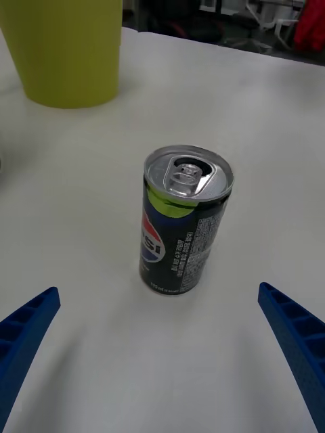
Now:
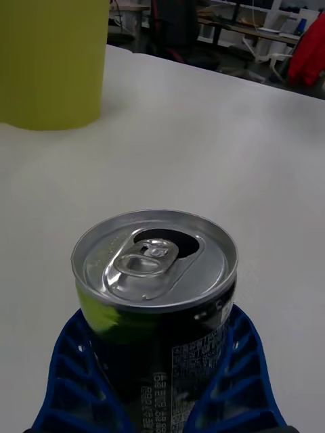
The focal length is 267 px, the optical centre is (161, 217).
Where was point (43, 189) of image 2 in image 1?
[83, 156]
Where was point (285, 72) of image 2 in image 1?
[291, 39]
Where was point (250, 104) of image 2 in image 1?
[252, 75]
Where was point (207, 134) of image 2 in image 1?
[213, 106]
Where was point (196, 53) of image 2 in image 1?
[198, 24]
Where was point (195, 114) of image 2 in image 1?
[201, 88]
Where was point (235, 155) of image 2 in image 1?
[239, 123]
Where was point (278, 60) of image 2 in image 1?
[284, 25]
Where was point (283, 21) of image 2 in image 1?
out of view
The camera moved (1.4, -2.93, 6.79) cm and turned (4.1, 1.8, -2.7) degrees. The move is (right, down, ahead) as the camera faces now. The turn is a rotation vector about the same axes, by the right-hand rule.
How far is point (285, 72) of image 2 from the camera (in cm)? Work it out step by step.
In image 1: (291, 39)
Lens distortion: small
Corrected for the turn = (291, 39) rotated by (-4.1, -1.8, 2.7) degrees = (283, 73)
Parallax in x = 283 - 285 = -2 px, too small to triangulate
Estimated depth: about 233.6 cm
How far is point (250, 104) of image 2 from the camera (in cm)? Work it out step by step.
In image 1: (252, 75)
Lens distortion: small
Corrected for the turn = (252, 75) rotated by (-4.1, -1.8, 2.7) degrees = (246, 104)
Parallax in x = 246 - 250 = -4 px, too small to triangulate
Estimated depth: about 56.4 cm
